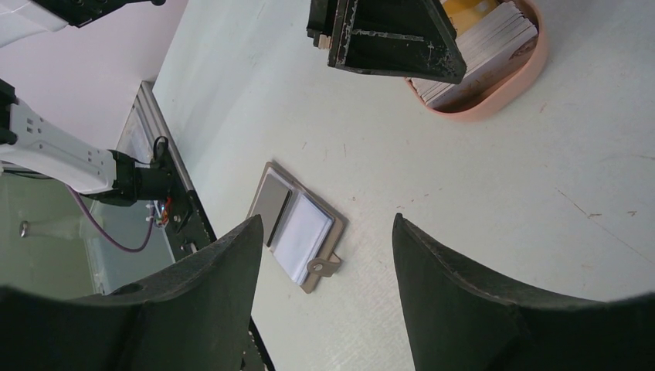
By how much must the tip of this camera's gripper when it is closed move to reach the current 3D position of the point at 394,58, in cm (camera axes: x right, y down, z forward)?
(4.0, -9.4, 5.1)

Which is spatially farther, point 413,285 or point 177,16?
point 177,16

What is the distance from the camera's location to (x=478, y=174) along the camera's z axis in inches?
11.41

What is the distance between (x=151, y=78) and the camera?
800 millimetres

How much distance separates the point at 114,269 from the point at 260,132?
65.0cm

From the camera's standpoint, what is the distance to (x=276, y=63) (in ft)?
1.56

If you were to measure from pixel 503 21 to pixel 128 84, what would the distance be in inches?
32.44

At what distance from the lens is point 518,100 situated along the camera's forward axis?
10.70 inches

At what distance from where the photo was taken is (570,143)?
0.25 m

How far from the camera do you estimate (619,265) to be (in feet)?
0.74

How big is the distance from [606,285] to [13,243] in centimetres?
119.0

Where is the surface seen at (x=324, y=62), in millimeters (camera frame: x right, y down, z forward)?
(-7, -153, 415)

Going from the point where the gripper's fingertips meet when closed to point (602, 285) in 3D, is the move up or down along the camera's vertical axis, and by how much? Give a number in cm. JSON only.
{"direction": "down", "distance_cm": 5.3}

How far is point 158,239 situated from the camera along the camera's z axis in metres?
0.69

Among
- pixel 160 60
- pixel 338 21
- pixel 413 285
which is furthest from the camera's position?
pixel 160 60

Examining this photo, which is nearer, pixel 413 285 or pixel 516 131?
pixel 413 285

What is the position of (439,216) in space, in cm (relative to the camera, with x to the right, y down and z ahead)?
(10.1, 2.8, 31.0)

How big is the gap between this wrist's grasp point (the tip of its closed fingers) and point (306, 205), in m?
0.26

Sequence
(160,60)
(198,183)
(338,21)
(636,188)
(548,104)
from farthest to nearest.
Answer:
1. (160,60)
2. (198,183)
3. (548,104)
4. (636,188)
5. (338,21)

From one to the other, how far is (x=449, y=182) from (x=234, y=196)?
34.0 cm

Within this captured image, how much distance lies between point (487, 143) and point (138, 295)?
0.938 ft

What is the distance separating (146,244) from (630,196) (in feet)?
2.58

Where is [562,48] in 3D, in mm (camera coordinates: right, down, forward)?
(180, -106, 254)

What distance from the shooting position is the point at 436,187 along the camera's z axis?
31.4cm

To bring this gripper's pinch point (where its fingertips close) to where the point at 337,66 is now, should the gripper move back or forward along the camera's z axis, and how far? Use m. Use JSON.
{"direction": "forward", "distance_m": 0.046}

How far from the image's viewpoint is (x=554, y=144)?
255 mm
